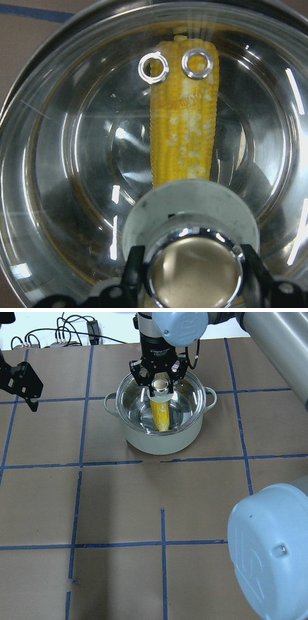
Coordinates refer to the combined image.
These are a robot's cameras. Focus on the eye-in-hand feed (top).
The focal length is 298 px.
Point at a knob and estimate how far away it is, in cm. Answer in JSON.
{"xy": [193, 275], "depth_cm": 12.2}
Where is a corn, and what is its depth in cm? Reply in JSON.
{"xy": [183, 128], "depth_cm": 21.7}
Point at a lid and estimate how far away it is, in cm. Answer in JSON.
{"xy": [296, 128], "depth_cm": 23.8}
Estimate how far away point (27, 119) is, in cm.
17.7
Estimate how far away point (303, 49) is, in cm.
17.3
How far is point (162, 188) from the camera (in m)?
0.141
